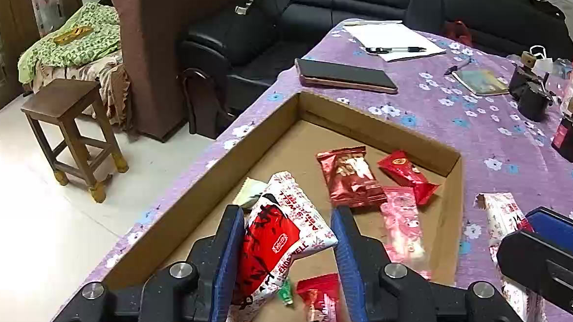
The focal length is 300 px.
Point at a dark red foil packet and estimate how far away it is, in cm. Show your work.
Position in the image: (351, 182)
Edge pixels: (328, 186), (371, 171)
Size in the image = √((371 - 328)² + (186 - 171)²) = 46 px
True size ≈ 4.3 cm
Distance = focal length · true size / size in the image = 300 · 4.3 / 46 = 28.0 cm
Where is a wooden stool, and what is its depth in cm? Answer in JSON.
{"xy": [60, 100], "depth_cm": 96.3}
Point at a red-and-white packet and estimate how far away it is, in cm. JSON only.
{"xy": [283, 228], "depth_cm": 10.6}
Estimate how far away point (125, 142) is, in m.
1.482
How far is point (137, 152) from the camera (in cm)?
142.9
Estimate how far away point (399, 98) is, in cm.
43.7
